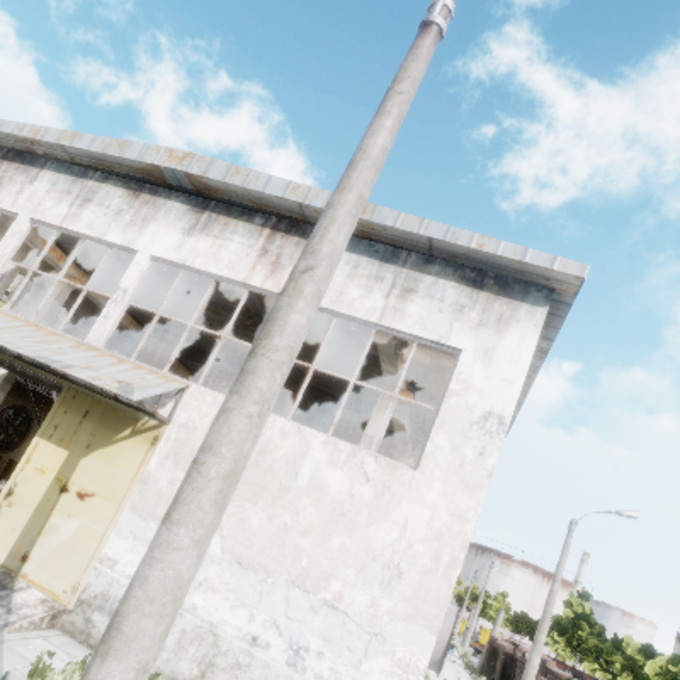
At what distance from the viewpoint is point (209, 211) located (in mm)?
13616

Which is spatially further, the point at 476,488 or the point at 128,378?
the point at 128,378

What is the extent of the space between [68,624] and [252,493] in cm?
425

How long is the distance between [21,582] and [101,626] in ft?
6.56

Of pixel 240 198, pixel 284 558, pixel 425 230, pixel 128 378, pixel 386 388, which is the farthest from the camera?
pixel 386 388

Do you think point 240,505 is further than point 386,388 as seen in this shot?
No

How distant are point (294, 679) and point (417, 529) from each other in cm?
330

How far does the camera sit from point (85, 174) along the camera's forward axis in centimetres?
1486

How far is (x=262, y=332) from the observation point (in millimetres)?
4543

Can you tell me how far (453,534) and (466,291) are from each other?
4943 millimetres

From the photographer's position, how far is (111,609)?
983 cm

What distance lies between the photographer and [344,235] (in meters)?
4.93

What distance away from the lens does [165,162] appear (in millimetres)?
13689

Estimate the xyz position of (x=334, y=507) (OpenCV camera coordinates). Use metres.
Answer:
(-0.13, 3.17, 10.08)

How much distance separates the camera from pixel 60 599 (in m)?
10.0

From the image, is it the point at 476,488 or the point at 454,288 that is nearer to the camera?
the point at 476,488

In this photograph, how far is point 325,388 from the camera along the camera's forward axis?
2584cm

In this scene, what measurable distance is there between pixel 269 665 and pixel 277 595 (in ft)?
3.69

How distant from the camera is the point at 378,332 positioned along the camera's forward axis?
12.5m

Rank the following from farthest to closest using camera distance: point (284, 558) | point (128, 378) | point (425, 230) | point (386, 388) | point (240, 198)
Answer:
point (386, 388), point (240, 198), point (425, 230), point (128, 378), point (284, 558)

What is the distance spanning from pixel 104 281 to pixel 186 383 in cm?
1508

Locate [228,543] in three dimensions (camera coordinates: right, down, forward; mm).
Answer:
(-2137, 3888, 10057)

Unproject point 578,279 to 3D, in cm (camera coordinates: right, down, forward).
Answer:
(456, -113, 1080)
